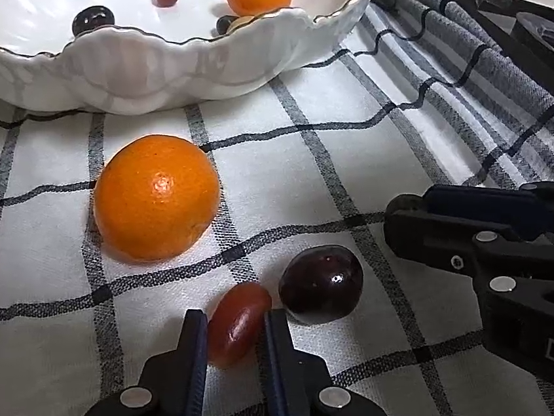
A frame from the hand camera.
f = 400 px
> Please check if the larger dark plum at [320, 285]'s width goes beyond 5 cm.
no
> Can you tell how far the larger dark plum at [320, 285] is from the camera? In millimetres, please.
122 mm
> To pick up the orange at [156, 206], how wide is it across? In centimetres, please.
4.4 cm
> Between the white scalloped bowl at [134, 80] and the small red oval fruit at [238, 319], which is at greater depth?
the white scalloped bowl
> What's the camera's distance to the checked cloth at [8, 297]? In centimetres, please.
13.4 cm
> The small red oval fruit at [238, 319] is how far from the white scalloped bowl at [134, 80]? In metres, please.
0.096 m
